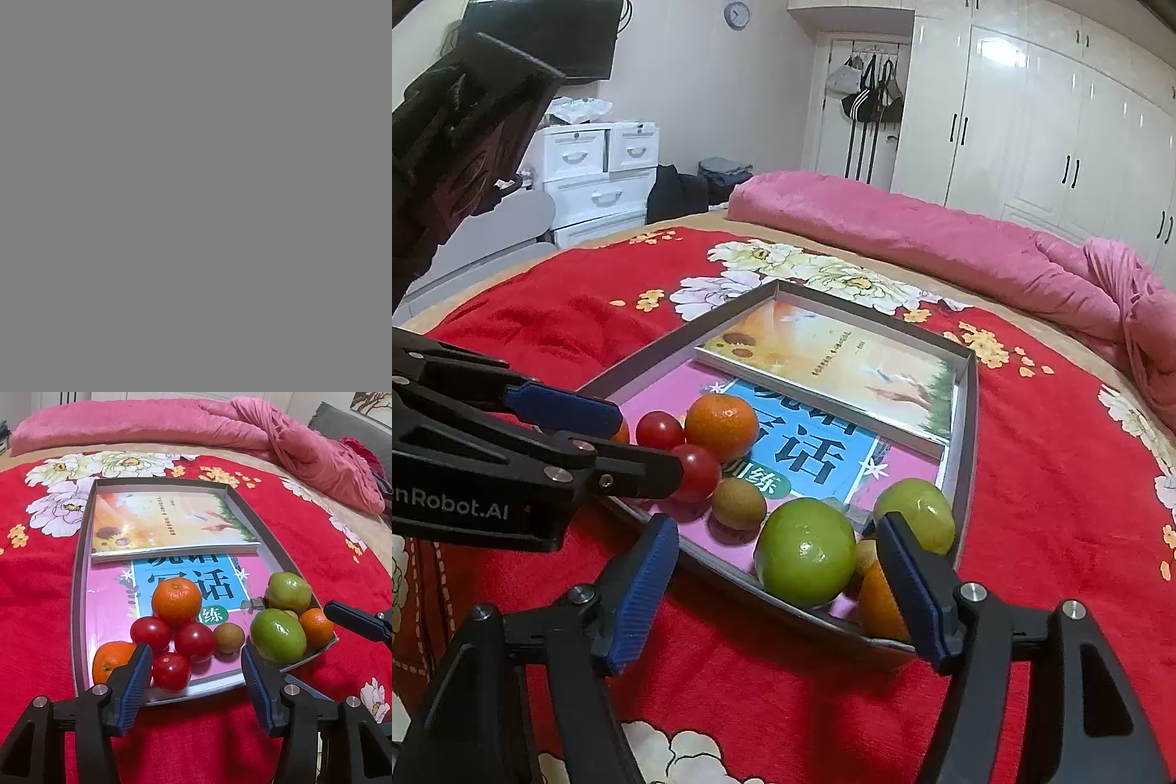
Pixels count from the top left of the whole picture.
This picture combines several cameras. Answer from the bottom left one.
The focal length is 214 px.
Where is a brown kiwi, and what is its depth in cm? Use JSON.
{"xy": [229, 637], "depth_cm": 16.4}
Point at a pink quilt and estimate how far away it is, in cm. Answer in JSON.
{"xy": [196, 428], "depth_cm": 53.0}
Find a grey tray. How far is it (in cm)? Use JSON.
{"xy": [82, 570], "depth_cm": 17.6}
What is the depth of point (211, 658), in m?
0.17
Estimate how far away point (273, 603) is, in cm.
20.8
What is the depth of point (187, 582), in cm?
17.2
